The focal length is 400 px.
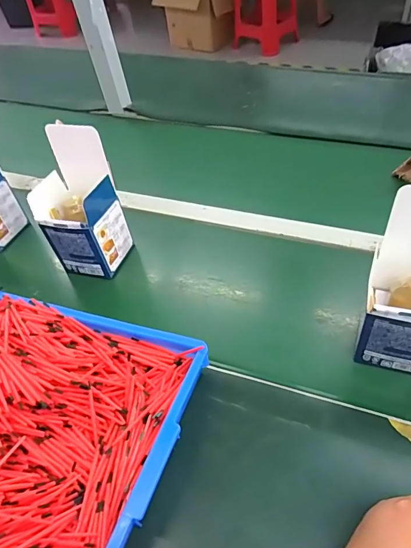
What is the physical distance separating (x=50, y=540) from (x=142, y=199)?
0.537 m

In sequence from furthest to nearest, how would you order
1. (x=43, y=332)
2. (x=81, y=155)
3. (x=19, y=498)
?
(x=81, y=155) > (x=43, y=332) > (x=19, y=498)

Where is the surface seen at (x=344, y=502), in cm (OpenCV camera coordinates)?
(13.1, 21.7, 34.4)

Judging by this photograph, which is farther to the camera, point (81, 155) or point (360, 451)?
point (81, 155)

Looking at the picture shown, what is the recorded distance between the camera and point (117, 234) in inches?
24.15

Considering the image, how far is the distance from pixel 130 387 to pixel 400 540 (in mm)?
291

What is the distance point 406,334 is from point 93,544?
14.11 inches

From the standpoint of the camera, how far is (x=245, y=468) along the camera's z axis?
38.1cm

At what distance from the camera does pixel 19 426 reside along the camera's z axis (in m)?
0.409

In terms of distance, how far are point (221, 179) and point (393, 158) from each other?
0.339 metres

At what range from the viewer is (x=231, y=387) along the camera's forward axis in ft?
1.486

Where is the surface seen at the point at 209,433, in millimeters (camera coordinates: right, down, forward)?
(5, 172, 411)

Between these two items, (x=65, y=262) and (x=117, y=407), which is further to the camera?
(x=65, y=262)

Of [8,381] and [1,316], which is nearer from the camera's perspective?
[8,381]

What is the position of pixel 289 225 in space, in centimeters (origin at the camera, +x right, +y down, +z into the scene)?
(14.0, -7.7, 65.2)

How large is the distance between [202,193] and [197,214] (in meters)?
0.202

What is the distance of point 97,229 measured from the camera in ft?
1.867

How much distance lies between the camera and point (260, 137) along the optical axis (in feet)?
2.683

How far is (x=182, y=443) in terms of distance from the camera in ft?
1.339

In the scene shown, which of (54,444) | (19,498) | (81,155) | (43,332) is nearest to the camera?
(19,498)

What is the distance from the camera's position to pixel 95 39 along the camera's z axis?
883 millimetres

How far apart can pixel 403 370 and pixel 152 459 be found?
292 millimetres

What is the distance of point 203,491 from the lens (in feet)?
1.226
